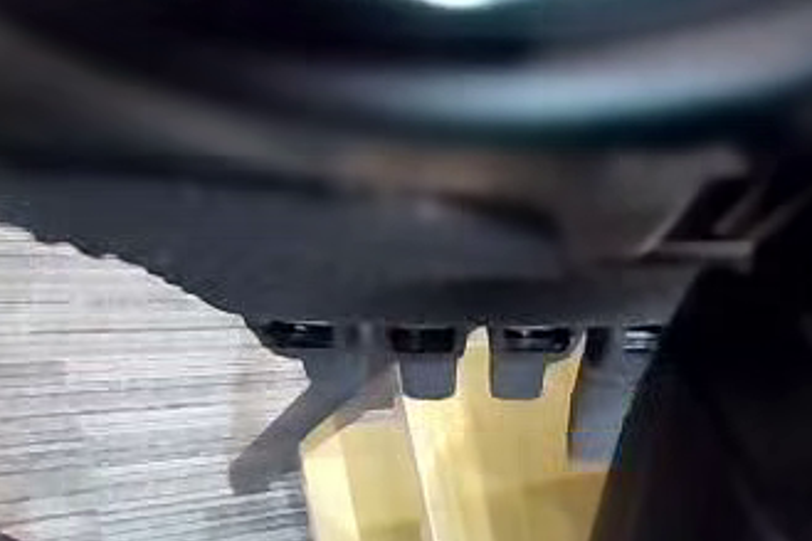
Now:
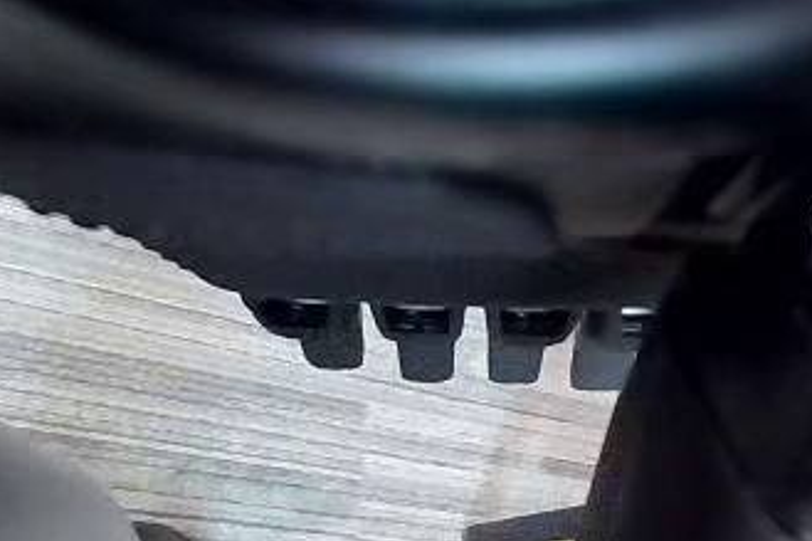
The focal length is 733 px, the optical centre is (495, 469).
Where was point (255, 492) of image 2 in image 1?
out of view
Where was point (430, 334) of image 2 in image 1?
on the gripper
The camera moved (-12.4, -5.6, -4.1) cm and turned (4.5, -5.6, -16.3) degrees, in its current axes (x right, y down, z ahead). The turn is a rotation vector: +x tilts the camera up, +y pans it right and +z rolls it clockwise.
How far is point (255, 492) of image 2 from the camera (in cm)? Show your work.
Same point in image 1: out of view, so can't triangulate
Depth ≈ 54.9 cm
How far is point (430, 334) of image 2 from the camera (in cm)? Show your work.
Same point in image 1: it moves with the camera, so can't triangulate
Depth ≈ 11.1 cm
